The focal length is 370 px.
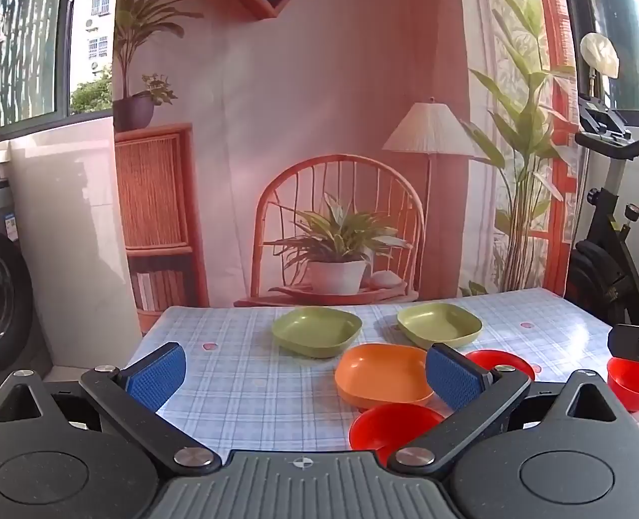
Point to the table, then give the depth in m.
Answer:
[230, 399], 0.505 m

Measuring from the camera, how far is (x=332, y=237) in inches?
35.00

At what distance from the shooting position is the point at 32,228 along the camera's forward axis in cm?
116.2

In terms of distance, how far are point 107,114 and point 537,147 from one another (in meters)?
1.362

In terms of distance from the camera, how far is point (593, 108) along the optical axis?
88.8 cm

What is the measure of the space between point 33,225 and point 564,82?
74.52 inches

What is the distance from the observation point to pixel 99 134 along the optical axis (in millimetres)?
1098

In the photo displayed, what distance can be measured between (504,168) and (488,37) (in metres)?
0.348

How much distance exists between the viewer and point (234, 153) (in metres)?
0.810

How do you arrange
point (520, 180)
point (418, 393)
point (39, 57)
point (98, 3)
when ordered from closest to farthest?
1. point (418, 393)
2. point (520, 180)
3. point (98, 3)
4. point (39, 57)

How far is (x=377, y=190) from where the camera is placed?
864 mm

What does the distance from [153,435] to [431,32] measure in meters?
0.951

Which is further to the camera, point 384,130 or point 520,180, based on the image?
point 520,180

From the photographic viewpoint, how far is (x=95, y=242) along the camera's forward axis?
3.968 ft

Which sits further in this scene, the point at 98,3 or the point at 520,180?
the point at 98,3

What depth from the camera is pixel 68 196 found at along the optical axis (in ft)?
3.771

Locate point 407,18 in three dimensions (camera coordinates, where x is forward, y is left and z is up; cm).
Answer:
(73.9, -21.5, 56.8)

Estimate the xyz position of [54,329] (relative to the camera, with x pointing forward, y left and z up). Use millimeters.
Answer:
(1300, 1134, -305)
